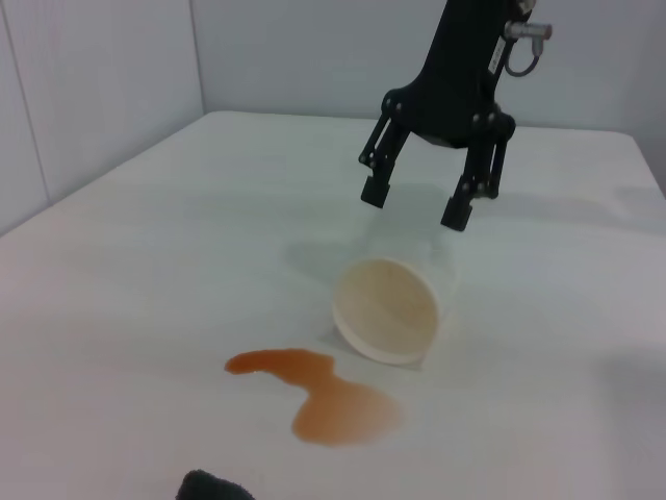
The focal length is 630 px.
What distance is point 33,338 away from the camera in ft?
1.42

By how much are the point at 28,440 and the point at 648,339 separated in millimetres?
390

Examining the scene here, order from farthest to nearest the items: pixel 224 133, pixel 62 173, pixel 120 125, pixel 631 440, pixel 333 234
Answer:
pixel 224 133, pixel 120 125, pixel 62 173, pixel 333 234, pixel 631 440

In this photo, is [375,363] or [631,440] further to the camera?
[375,363]

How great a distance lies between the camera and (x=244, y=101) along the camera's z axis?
0.94m

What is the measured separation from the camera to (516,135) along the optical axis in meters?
0.84

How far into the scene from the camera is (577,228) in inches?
22.99

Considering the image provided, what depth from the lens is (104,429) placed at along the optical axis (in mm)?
354

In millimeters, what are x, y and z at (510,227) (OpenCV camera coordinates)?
(170, -23, 586)

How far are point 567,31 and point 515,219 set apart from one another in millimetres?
330

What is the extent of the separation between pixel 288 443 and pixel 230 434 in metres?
0.03

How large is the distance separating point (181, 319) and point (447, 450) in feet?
0.69

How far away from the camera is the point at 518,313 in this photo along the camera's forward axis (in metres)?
0.46

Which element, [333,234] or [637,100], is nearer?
[333,234]

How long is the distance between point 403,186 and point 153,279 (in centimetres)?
29.4

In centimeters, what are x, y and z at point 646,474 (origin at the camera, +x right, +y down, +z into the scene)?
(16.3, 11.3, 32.6)

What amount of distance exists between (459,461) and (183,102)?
2.289 feet

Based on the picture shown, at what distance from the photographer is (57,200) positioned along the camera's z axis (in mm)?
656

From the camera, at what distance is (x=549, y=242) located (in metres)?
0.56

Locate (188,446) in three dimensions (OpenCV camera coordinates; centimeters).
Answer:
(-7.4, 10.4, 34.3)

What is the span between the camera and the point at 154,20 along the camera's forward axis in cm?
80.0

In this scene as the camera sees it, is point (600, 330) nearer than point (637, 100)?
Yes

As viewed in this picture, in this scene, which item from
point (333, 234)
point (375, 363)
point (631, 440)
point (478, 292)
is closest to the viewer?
point (631, 440)
